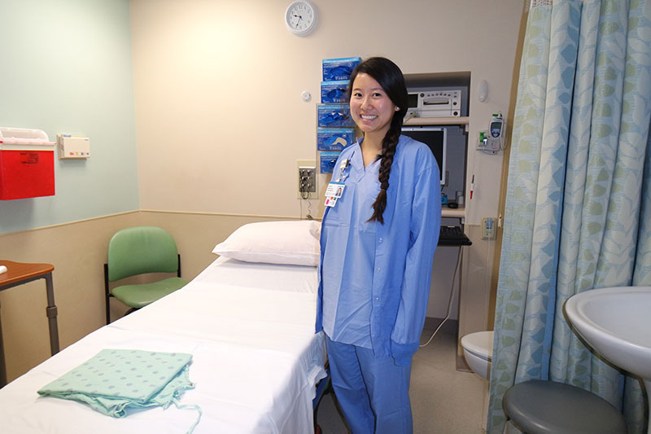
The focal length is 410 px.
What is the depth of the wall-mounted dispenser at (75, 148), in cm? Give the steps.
Edge pixels: (57, 147), (90, 147)
Real size ≈ 22.0 cm
Apparent size = 90 − 57 = 33 px
Distance = focal length × real size / apparent size = 410 × 22.0 / 33 = 273.3 cm
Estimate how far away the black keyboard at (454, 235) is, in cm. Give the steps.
Edge pixels: (438, 241), (471, 242)
Real size ≈ 20.6 cm
Apparent size = √((471 − 438)² + (242 − 241)²) = 33 px
Distance = focal length × real size / apparent size = 410 × 20.6 / 33 = 255.9 cm
